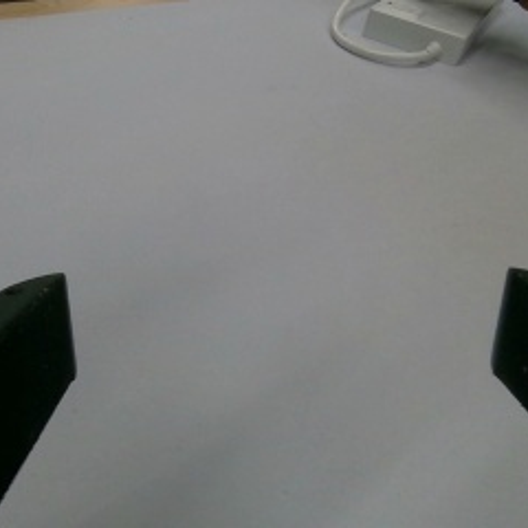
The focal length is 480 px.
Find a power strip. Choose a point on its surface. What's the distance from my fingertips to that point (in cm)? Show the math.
Where the fingertips would meet: pixel (274, 295), depth ~ 11.4 cm
Power strip: pixel (410, 25), depth ~ 40.2 cm
Ahead = object depth - fingertip depth = 40.2 - 11.4 = 28.8 cm
Right of the fingertips ~ 14.0 cm
Down from the fingertips ~ -21.0 cm
Straight-line distance = sqrt(ahead**2 + right**2 + down**2) = sqrt(28.8**2 + 14.0**2 + (-21.0)**2) = 38.3 cm
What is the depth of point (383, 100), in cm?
34.4
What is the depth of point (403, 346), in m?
0.192
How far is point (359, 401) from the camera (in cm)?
17.2
